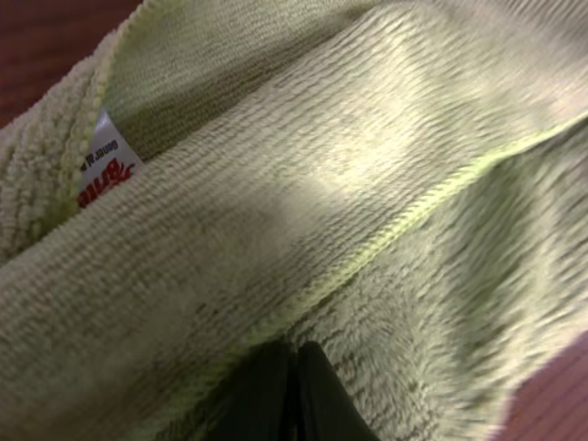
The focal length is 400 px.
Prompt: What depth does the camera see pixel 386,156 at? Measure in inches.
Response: The depth is 4.0 inches.

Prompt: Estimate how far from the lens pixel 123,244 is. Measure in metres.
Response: About 0.076 metres from the camera.

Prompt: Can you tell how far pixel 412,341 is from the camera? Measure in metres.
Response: Estimated at 0.097 metres.

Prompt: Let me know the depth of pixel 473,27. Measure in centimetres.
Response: 11.1 centimetres, roughly.

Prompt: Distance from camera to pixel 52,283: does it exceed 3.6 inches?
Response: No.

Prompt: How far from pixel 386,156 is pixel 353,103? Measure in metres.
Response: Roughly 0.016 metres in a straight line.

